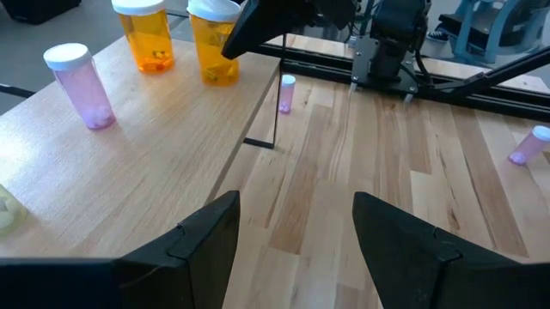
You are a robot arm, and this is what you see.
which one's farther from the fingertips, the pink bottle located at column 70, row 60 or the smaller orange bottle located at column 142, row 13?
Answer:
smaller orange bottle
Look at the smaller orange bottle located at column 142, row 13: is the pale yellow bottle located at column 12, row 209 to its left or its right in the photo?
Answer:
left
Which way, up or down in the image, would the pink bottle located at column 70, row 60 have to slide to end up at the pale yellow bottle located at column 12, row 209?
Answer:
down
